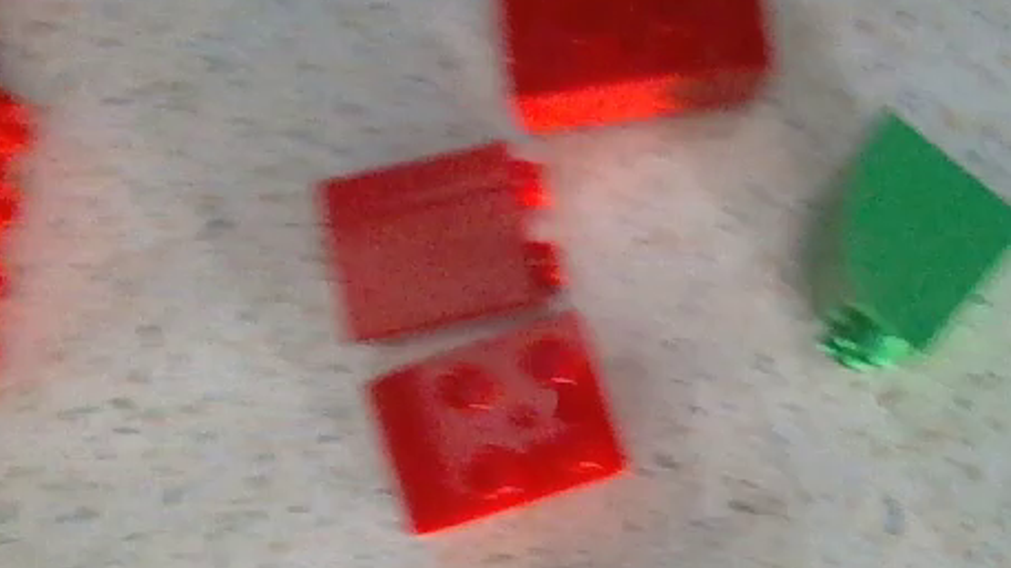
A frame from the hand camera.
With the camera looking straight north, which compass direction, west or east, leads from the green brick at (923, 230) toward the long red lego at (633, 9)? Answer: west
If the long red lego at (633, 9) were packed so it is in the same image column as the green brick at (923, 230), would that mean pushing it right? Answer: yes
